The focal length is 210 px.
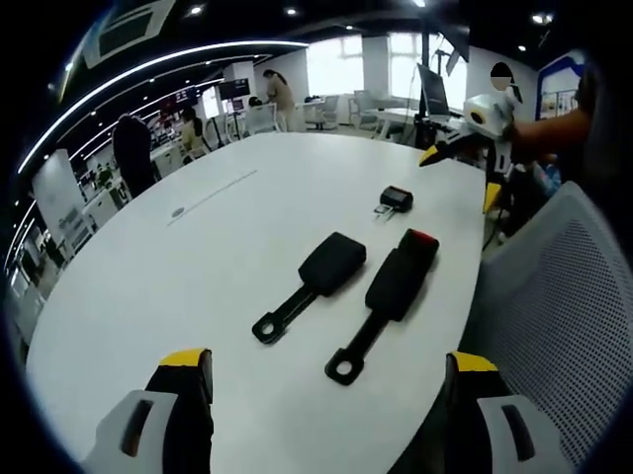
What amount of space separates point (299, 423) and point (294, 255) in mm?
208

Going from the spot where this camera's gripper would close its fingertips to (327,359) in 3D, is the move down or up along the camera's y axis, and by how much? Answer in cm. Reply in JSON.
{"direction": "down", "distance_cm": 4.5}

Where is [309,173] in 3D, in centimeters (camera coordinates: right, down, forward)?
(-3.9, -18.8, 47.5)

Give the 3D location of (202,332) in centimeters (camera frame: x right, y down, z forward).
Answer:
(-14.6, 9.6, 20.5)

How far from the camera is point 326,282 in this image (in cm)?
22.8

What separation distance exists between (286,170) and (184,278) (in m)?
0.363

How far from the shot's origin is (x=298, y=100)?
3785mm

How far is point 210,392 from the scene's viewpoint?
69mm

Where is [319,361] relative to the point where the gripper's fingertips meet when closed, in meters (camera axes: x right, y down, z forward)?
(-0.009, 0.047, 0.066)

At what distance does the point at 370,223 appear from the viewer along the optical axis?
0.323 metres

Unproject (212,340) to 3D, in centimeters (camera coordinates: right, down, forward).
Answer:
(-12.9, 10.0, 19.8)

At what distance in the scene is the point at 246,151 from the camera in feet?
2.264

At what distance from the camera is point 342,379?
165 mm

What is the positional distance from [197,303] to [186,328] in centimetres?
3.8

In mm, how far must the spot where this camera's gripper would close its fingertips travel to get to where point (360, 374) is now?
83

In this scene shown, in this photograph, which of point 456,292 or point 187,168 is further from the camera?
point 187,168

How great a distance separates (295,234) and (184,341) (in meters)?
0.219

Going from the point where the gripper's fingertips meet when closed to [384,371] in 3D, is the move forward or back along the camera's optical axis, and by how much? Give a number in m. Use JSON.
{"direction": "forward", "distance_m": 0.053}

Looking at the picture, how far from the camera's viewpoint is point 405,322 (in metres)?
0.203

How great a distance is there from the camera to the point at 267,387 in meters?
0.163

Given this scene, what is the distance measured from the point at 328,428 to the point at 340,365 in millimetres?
63

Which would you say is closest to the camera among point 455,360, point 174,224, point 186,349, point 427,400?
point 455,360

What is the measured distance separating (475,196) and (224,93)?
352.4cm

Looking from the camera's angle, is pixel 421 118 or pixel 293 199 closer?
pixel 293 199

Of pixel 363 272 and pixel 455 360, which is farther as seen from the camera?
pixel 363 272

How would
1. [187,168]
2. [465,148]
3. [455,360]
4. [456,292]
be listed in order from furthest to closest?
[187,168] > [465,148] > [456,292] > [455,360]

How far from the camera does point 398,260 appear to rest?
229 millimetres
